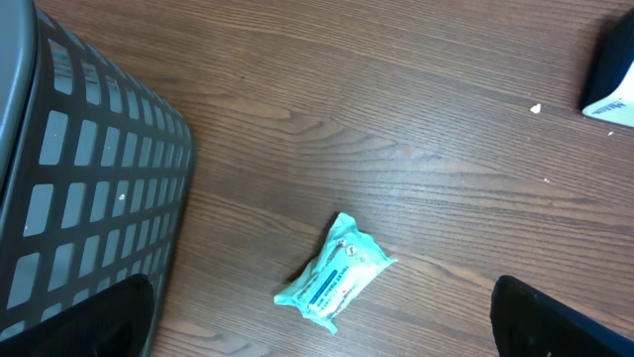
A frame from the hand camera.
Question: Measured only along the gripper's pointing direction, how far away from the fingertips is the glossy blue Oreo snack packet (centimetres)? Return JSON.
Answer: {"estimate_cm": 20.7}

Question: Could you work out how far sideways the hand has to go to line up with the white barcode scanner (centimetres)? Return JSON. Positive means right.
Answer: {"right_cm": 30.5}

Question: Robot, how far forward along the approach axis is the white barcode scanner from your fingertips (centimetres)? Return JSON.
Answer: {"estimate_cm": 26.4}

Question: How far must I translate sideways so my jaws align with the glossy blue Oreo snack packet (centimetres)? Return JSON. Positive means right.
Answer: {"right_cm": 3.6}

